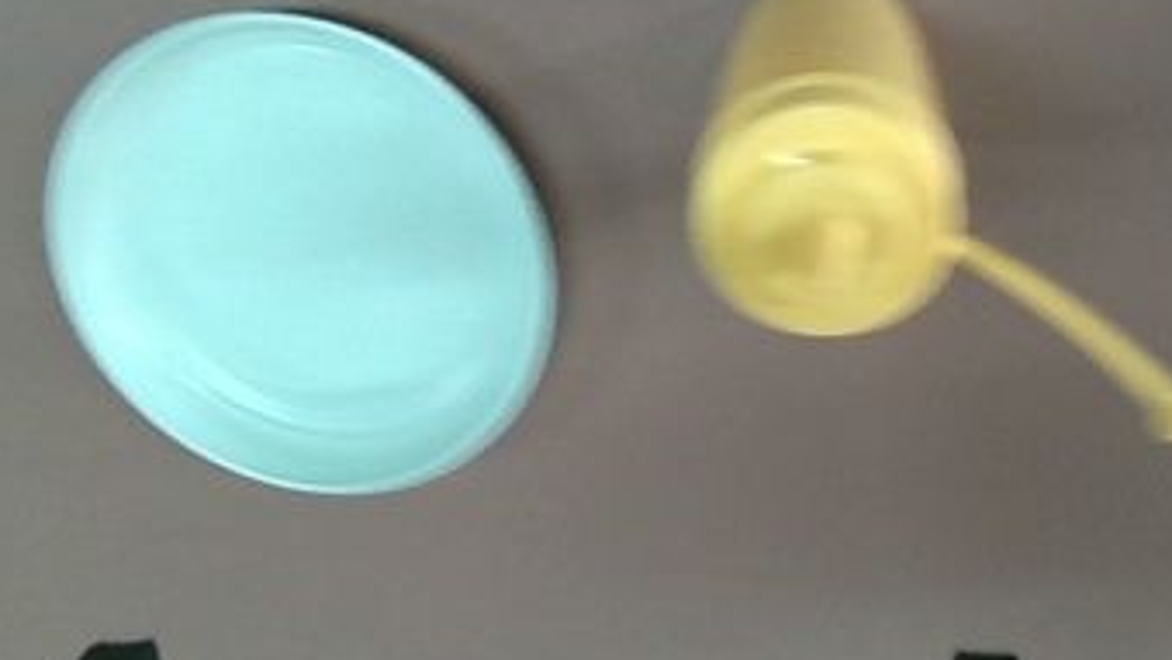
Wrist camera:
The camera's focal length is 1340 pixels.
[request] Which direction, right or left, would a camera pan that heads away from the mint-green plate near (299, 240)?
[reply] Right
[request] If the yellow squeeze bottle near (831, 167) were pushed directly toward the centre of the photo, which way would it move in the image, right or left?
[reply] Left
